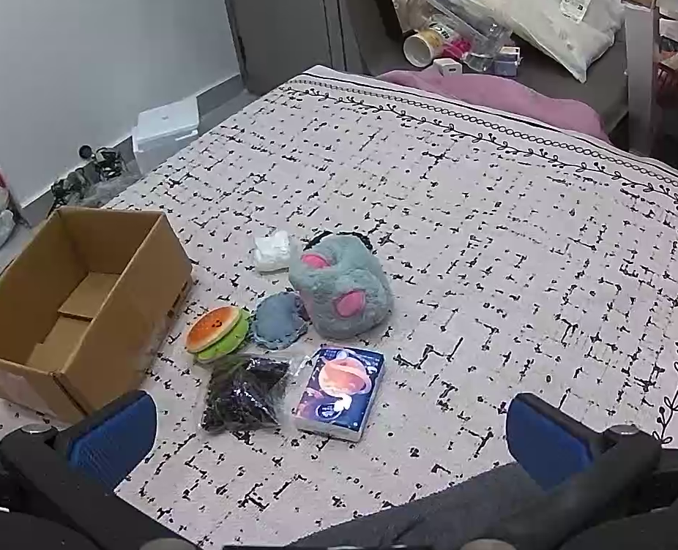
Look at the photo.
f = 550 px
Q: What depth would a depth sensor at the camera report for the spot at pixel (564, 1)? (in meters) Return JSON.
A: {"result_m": 0.909}
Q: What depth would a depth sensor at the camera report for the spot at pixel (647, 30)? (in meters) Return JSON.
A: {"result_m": 0.542}
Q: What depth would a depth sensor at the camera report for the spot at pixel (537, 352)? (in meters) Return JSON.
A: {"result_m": 0.424}
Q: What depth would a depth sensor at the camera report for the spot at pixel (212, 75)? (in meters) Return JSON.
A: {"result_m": 1.761}
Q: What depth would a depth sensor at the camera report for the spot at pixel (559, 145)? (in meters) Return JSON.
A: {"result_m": 0.621}
